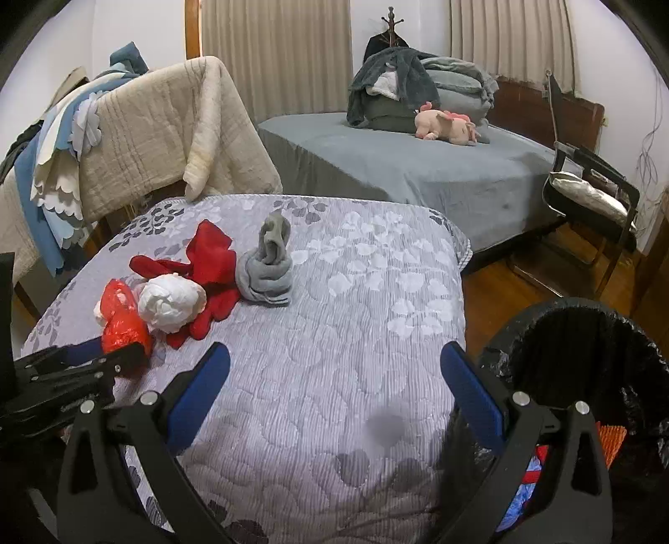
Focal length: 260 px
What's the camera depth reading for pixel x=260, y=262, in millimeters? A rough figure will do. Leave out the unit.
209
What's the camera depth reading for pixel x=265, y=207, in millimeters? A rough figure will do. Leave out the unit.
370
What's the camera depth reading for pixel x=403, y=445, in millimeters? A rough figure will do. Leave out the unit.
126
